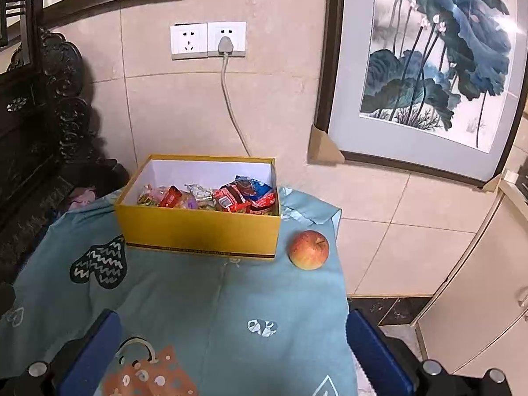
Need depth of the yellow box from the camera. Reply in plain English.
Looking through the camera, the yellow box is about 51.9 cm away.

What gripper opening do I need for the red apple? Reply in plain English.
The real-world width of the red apple is close to 8.4 cm.

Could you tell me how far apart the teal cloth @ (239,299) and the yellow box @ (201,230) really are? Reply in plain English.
Between the teal cloth and the yellow box, the distance is 14.8 cm.

